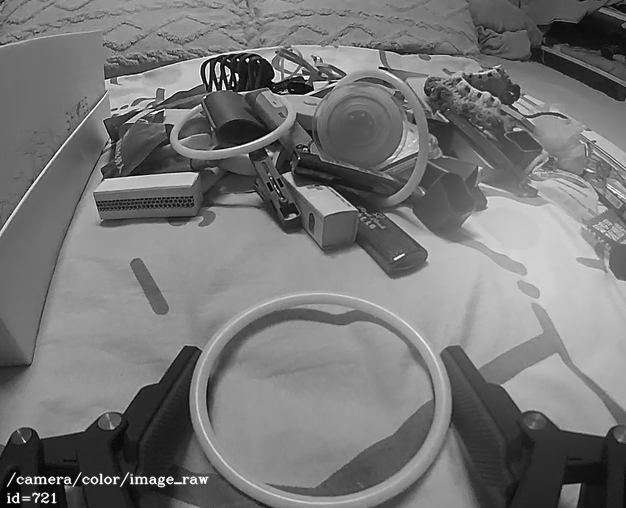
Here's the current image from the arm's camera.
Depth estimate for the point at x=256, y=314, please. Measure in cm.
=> 12.4 cm.
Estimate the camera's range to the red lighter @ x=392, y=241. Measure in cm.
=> 15.7 cm.
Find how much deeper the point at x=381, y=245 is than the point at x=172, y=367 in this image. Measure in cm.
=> 5.9 cm.
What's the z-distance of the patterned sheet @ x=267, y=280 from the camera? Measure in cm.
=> 14.5 cm.
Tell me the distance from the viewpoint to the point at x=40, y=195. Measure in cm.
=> 13.1 cm.
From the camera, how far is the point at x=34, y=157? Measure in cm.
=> 12.7 cm.
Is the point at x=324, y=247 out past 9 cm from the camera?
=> Yes.
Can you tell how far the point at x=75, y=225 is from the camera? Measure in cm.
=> 17.3 cm.
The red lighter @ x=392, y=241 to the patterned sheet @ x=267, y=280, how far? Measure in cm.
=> 6.0 cm.
